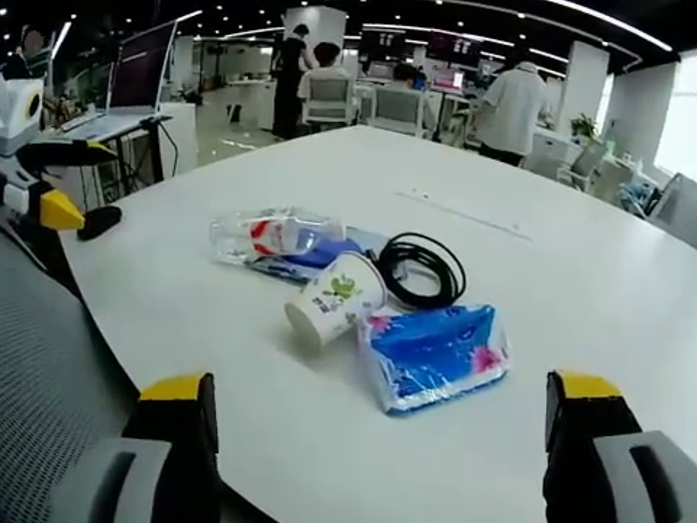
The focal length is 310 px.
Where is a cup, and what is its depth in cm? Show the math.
Location: (334, 297)
Endpoints: (319, 276), (353, 324)
Size in pixels = √((353 - 319)² + (324 - 276)²) = 59 px
Real size ≈ 5.4 cm
Depth = focal length × real size / size in pixels = 310 × 5.4 / 59 = 28.4 cm
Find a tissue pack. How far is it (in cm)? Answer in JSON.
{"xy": [433, 352], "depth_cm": 26.5}
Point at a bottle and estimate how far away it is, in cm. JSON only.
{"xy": [280, 239], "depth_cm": 35.3}
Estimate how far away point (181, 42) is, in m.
4.155
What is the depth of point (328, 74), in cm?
255.5
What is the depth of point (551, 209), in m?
0.725
